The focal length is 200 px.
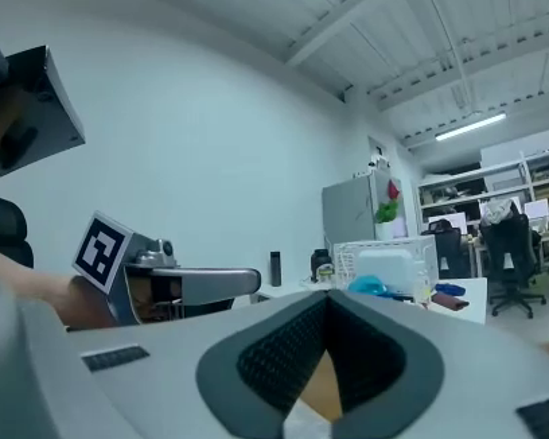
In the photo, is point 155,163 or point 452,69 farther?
point 452,69

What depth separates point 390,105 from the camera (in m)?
1.927

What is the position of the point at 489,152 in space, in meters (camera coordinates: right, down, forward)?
(3.504, -1.006, 2.039)

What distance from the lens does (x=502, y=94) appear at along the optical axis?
1250mm

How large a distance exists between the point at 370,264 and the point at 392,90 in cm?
223.9

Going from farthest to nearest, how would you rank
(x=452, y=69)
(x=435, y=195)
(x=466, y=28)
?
(x=435, y=195)
(x=452, y=69)
(x=466, y=28)

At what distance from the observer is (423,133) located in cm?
254.8

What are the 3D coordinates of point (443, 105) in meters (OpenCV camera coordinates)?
(2.228, -1.515, 1.836)

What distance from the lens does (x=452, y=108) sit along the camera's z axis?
5.991 feet

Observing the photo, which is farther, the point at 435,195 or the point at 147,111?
the point at 435,195

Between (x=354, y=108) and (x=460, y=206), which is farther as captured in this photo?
(x=460, y=206)

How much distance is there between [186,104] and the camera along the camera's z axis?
43.33 inches

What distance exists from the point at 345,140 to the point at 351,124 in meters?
0.219

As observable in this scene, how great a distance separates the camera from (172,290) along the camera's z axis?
7.27 inches

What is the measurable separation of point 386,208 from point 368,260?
0.269m

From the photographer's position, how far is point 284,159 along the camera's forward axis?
1.473 meters

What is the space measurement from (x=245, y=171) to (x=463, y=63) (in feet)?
8.083

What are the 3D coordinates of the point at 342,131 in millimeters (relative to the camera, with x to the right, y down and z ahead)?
(679, -913, 1882)

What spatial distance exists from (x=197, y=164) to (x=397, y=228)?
1.493 m

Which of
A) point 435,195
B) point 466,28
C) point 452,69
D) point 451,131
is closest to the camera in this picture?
point 466,28

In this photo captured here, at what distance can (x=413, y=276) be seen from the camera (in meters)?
0.647

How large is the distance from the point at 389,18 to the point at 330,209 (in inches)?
67.44

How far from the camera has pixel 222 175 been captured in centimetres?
122.2
